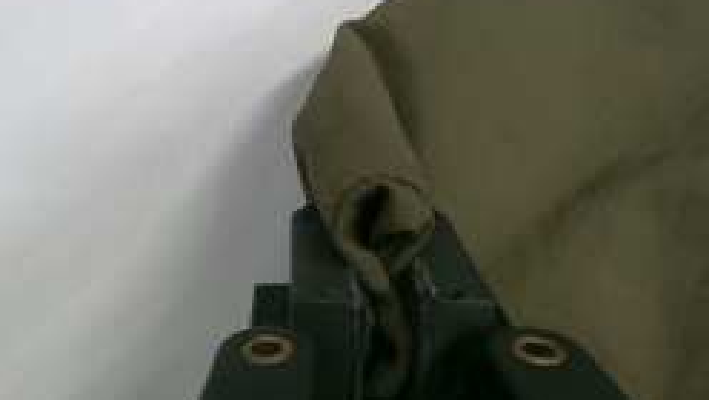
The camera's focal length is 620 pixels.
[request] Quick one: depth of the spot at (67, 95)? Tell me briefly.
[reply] Seen from the camera, the spot at (67, 95) lies at a depth of 0.148 meters.
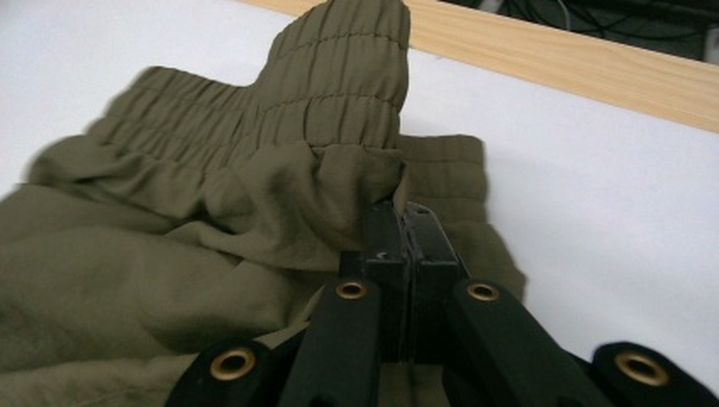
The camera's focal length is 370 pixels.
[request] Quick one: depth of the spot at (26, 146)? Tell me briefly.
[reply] Seen from the camera, the spot at (26, 146) lies at a depth of 0.222 meters.
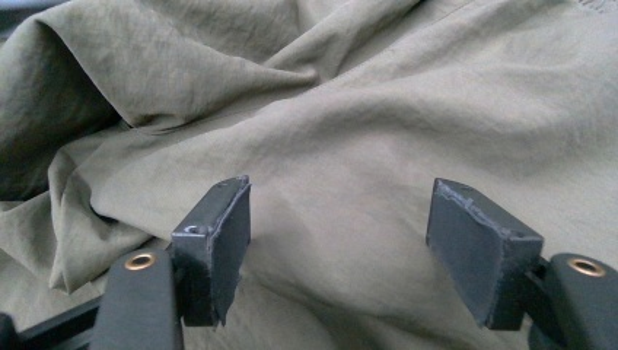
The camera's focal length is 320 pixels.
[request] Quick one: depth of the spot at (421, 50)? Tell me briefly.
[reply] Seen from the camera, the spot at (421, 50) lies at a depth of 0.162 meters.
